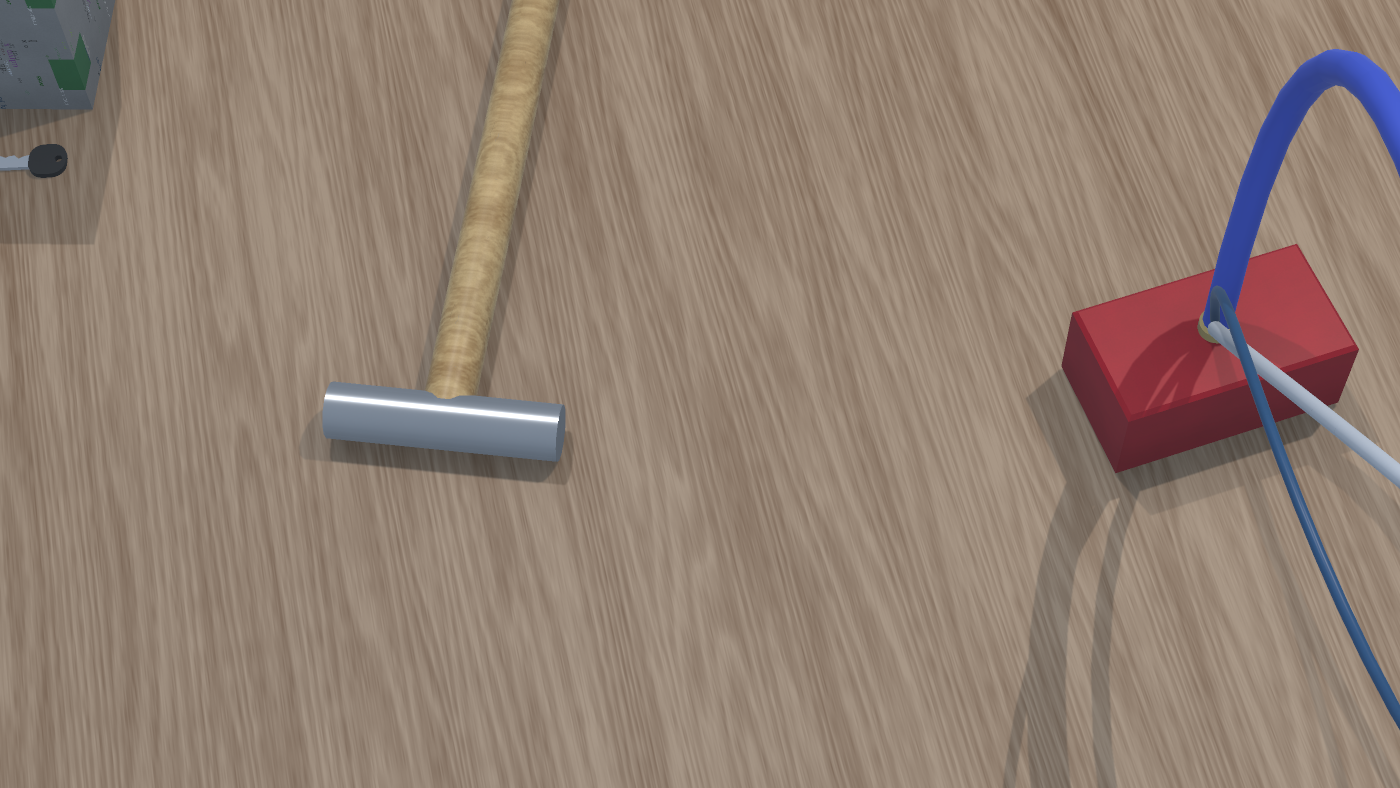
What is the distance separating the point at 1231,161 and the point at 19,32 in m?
0.61

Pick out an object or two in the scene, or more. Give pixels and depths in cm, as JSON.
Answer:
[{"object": "key", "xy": [39, 161], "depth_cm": 121.2}]

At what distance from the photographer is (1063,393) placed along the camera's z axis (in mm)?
1130

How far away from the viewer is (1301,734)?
3.397 ft

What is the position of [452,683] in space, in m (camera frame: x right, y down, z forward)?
(-0.110, 0.129, 1.057)

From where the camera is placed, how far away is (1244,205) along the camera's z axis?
1028 millimetres

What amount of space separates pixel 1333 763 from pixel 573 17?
54.6 cm

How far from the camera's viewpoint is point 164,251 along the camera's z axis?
1184 millimetres

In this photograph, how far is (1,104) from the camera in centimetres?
123.0

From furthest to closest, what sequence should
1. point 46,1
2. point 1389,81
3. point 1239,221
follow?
point 46,1 → point 1239,221 → point 1389,81

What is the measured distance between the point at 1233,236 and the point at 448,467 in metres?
0.37

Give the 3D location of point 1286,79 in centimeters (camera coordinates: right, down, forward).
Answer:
(30.2, -16.2, 122.6)

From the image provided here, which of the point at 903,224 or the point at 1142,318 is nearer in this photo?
the point at 1142,318

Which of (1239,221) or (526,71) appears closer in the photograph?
(1239,221)

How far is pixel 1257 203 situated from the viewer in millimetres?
1026

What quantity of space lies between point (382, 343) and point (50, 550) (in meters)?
0.18

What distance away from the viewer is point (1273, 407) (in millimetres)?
1102

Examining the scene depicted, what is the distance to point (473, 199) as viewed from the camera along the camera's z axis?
1.17m
